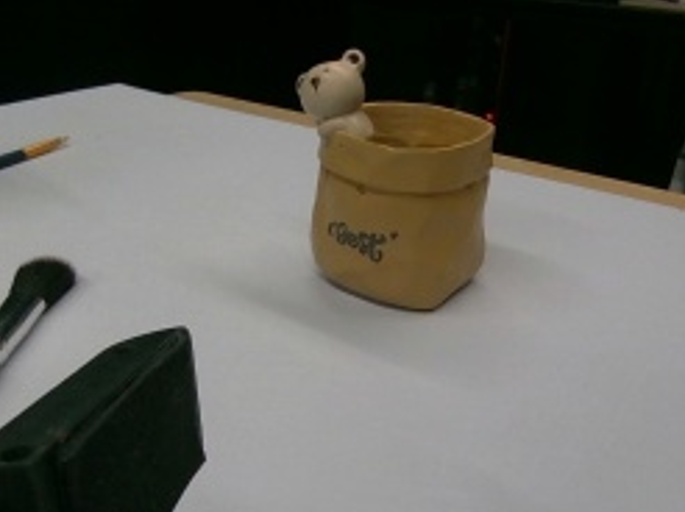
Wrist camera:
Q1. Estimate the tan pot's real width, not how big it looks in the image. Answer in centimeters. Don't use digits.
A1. Eight centimetres.

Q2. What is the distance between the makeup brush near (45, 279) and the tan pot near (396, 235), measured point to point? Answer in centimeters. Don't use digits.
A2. Sixteen centimetres.

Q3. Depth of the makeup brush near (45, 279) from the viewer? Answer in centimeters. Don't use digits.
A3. Twenty-eight centimetres.

